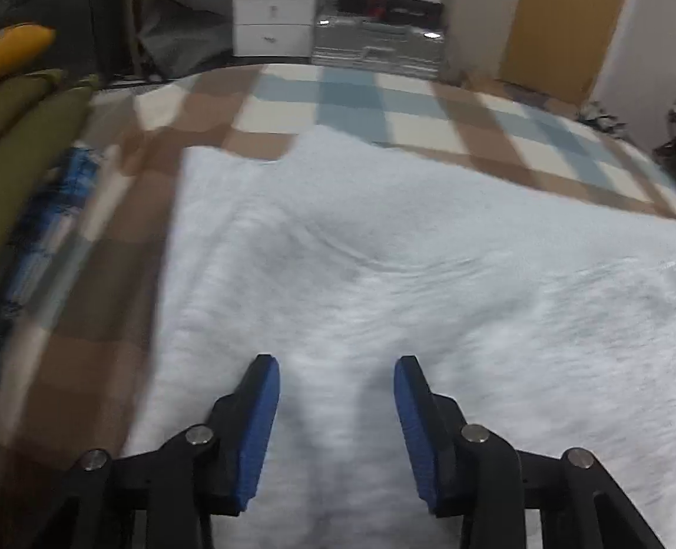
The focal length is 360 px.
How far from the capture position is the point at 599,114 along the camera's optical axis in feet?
4.66

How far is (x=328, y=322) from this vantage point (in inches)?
4.94

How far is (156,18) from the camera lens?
1.20 m

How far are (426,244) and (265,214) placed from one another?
0.06m

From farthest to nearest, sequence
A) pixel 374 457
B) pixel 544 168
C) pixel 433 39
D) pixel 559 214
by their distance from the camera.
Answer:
pixel 433 39, pixel 544 168, pixel 559 214, pixel 374 457

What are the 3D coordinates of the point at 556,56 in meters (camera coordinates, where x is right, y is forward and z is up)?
(1.236, 1.488, 1.229)

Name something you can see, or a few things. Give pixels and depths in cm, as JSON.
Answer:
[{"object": "blue plaid garment", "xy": [40, 229], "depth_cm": 11.1}, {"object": "checked bed cover", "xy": [364, 105], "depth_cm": 29.9}]

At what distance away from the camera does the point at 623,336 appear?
4.64 inches

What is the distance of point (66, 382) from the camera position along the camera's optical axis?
0.11 metres

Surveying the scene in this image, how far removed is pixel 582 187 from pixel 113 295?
1.204 feet

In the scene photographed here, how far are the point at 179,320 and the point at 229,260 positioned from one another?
0.081 feet

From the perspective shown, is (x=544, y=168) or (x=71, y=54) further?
(x=71, y=54)

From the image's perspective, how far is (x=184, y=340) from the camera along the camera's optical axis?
97 mm

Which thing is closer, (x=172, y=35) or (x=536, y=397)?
(x=536, y=397)

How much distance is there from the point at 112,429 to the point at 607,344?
199 millimetres

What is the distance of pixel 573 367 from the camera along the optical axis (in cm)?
11.2

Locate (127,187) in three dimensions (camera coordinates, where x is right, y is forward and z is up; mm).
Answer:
(-129, 190, 53)

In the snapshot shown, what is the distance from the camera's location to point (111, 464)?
0.199 feet
